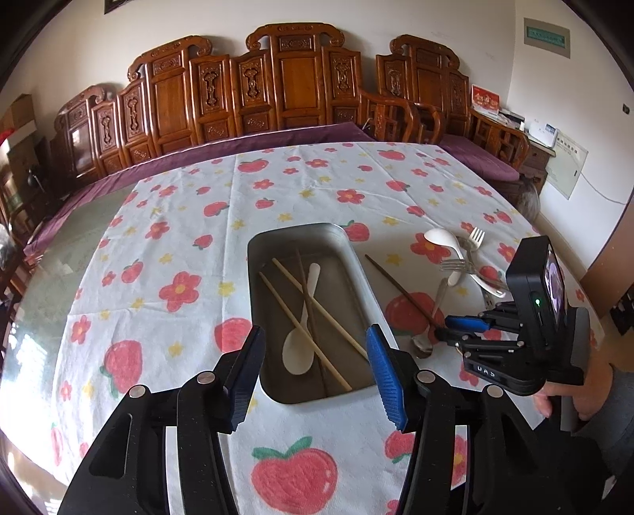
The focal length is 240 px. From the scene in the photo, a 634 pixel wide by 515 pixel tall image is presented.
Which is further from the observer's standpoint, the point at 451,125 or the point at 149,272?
the point at 451,125

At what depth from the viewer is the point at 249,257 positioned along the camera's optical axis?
0.898 ft

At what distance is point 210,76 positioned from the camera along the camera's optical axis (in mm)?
877

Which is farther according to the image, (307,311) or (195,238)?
(195,238)

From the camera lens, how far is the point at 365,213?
41.5 cm

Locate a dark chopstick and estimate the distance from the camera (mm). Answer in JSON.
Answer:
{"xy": [397, 286], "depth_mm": 307}

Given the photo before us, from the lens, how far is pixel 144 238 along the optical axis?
15.12 inches

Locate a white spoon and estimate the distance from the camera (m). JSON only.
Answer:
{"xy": [300, 340], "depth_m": 0.246}

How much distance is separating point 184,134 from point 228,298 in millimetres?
1212

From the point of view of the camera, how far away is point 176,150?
1061mm

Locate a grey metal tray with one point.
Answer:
[254, 277]

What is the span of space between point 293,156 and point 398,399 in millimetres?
625

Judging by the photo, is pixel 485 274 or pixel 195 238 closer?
pixel 485 274

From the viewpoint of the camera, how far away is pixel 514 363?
13.9 centimetres

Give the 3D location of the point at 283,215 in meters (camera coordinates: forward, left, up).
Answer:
(0.413, 0.057, 0.094)

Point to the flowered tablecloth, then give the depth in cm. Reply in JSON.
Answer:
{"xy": [178, 285], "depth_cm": 31.0}

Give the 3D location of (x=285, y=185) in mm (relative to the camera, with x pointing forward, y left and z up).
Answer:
(483, 65, 174)

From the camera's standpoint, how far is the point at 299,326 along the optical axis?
10.11 inches

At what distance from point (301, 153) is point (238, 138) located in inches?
26.46

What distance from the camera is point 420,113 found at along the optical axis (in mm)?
812

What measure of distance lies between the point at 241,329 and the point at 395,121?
973mm
